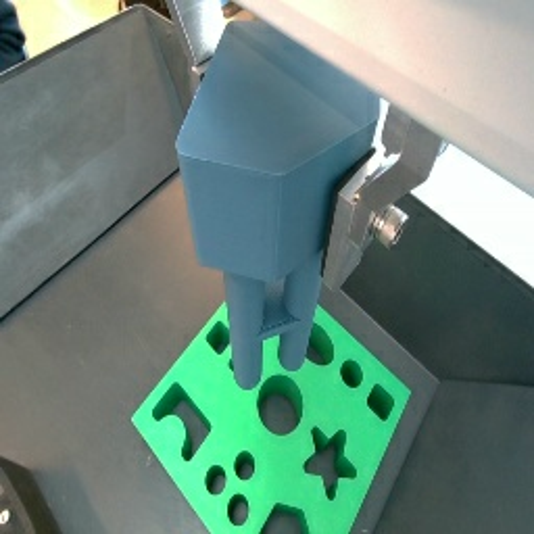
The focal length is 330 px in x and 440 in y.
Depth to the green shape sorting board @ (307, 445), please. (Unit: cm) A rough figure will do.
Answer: Along the camera's viewing axis, the green shape sorting board @ (307, 445) is 35 cm out.
